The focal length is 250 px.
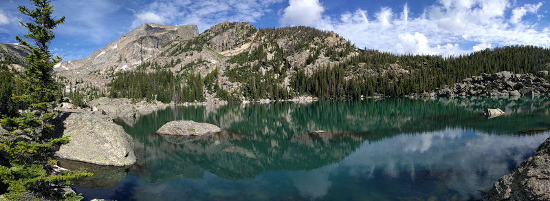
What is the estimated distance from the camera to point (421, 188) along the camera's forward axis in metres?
13.9

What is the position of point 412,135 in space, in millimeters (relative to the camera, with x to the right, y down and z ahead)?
(16747, 4218, 30375)

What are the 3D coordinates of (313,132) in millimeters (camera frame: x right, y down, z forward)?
(5302, 4363, 34125)

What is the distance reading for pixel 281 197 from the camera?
45.0ft

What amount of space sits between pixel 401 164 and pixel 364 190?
676 centimetres

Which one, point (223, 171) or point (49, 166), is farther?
point (223, 171)

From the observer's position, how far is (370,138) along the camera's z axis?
1164 inches

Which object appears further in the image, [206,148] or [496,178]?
[206,148]

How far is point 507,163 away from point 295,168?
1551cm

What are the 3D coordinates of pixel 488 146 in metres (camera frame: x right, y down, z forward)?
(20.00, 4.28, 23.42)

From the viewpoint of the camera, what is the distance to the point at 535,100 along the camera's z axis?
74312mm

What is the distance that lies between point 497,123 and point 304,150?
97.6ft

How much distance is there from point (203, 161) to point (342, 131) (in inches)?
773

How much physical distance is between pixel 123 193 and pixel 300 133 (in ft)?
78.8

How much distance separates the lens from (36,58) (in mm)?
14047

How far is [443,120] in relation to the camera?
1585 inches

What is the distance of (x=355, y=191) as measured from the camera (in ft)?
46.3

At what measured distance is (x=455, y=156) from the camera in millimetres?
20625

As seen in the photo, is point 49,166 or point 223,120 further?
point 223,120

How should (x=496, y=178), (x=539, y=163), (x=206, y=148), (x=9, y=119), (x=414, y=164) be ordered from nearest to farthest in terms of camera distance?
(x=539, y=163) < (x=9, y=119) < (x=496, y=178) < (x=414, y=164) < (x=206, y=148)

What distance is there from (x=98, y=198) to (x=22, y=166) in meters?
3.78

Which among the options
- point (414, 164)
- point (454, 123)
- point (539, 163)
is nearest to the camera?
point (539, 163)

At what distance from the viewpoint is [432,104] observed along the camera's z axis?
7231 centimetres
